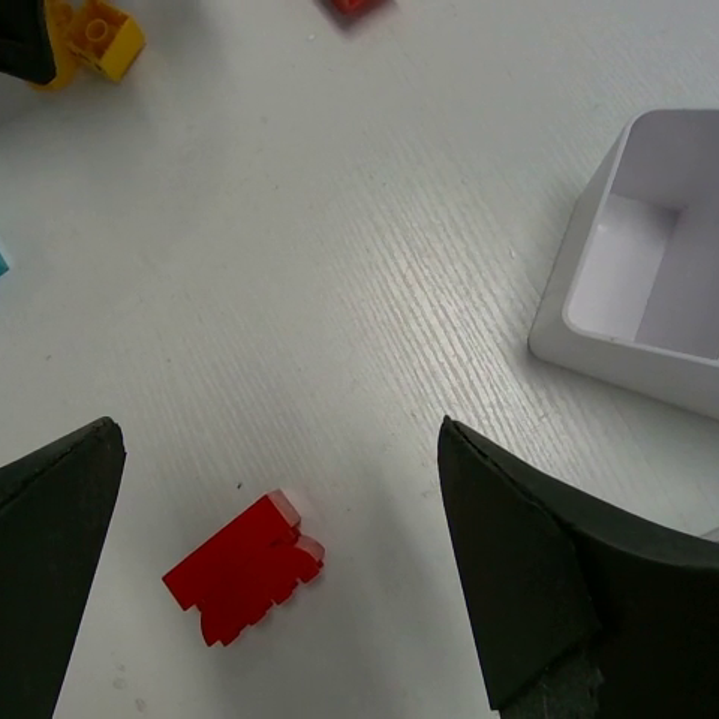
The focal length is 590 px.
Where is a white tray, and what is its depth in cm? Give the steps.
Pixel: (661, 306)
Edges: (656, 111), (656, 396)
Apparent span = 396 - 111 = 285 px
Real span: about 11.6 cm
Depth = focal length * real span / apparent span = 590 * 11.6 / 285 = 24.0 cm
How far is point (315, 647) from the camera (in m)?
0.286
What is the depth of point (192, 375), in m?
0.315
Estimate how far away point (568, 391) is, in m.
0.282
